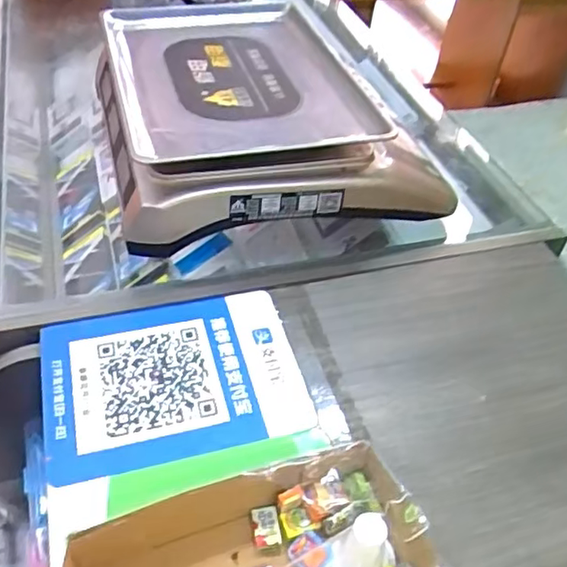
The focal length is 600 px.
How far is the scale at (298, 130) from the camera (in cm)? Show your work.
Edges: (119, 197), (457, 197)
Real size ≈ 38.7 cm
Size in pixels = 457 − 119 = 338 px
Depth = focal length × real size / size in pixels = 600 × 38.7 / 338 = 68.7 cm
